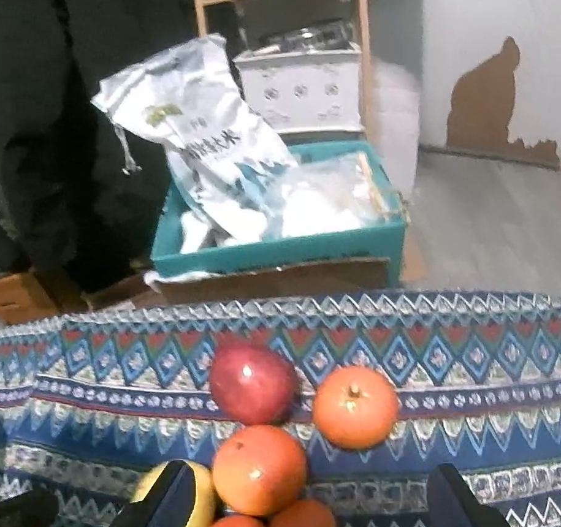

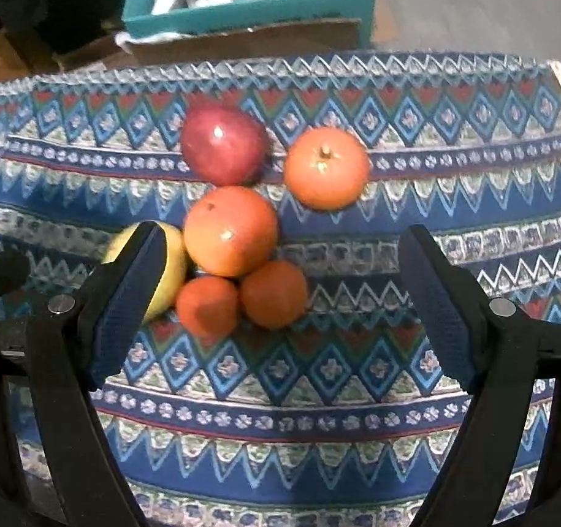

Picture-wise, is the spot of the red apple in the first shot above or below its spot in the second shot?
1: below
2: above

1: below

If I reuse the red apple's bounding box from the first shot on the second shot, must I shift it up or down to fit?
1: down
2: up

2: up

